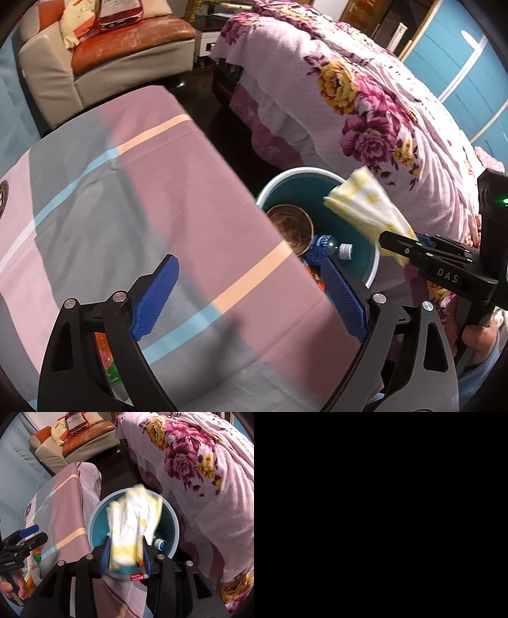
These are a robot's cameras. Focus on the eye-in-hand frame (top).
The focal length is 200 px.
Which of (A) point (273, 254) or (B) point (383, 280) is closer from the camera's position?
(A) point (273, 254)

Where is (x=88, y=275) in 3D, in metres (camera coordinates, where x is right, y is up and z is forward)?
(-0.157, -0.068, 0.135)

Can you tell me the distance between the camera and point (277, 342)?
0.496 feet

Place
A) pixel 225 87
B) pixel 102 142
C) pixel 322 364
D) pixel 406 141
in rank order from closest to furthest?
pixel 322 364 → pixel 102 142 → pixel 406 141 → pixel 225 87

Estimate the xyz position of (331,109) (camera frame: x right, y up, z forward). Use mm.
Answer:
(179, 209, 353)

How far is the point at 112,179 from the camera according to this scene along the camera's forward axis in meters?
0.178

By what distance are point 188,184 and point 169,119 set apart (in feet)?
0.354

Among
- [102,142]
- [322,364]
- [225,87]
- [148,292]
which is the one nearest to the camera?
[148,292]

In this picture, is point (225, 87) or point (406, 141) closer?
point (406, 141)

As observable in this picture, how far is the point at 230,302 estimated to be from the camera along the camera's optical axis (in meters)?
0.160

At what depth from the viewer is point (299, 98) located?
0.401 m

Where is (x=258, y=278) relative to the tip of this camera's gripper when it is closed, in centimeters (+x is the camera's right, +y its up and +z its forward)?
(1.0, -3.3, 4.4)

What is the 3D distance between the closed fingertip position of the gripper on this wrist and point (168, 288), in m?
0.058

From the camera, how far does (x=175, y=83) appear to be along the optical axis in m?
0.960

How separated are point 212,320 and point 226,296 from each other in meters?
0.026

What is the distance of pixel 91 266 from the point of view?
139mm

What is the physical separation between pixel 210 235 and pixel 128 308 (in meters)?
0.119

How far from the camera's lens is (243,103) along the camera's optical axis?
23.14 inches

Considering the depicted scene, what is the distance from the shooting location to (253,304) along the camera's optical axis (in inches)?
6.44

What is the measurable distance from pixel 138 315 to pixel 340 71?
47.6 centimetres

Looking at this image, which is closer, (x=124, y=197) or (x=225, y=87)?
(x=124, y=197)

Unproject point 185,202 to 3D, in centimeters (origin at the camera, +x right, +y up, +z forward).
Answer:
(-6.2, 0.4, 18.8)

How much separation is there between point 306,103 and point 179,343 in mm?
487

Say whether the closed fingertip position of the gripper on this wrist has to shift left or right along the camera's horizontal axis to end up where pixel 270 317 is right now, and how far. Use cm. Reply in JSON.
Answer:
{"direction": "right", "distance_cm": 2.1}

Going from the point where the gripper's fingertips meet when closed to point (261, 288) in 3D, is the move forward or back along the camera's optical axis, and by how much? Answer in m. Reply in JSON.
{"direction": "forward", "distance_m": 0.041}

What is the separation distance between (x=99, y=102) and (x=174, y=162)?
3.206ft

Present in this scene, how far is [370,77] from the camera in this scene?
12.10 inches
